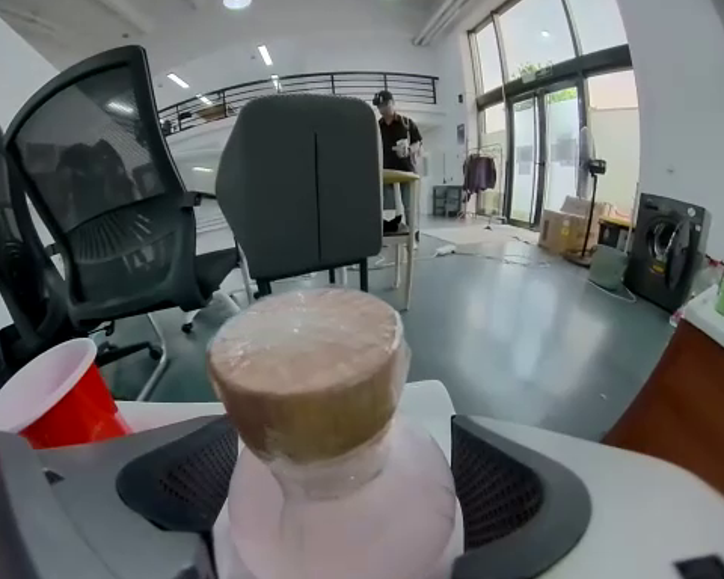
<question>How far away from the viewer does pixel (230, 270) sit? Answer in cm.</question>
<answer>68.4 centimeters.</answer>
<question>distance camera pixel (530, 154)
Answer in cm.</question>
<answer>286.9 centimeters.</answer>
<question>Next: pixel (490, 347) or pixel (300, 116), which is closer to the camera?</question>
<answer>Pixel (300, 116).</answer>
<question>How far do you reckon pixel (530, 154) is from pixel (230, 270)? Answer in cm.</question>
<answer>428.7 centimeters.</answer>
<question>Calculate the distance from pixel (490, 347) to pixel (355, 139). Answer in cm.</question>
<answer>88.8 centimeters.</answer>
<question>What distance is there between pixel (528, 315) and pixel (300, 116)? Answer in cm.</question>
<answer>128.9 centimeters.</answer>
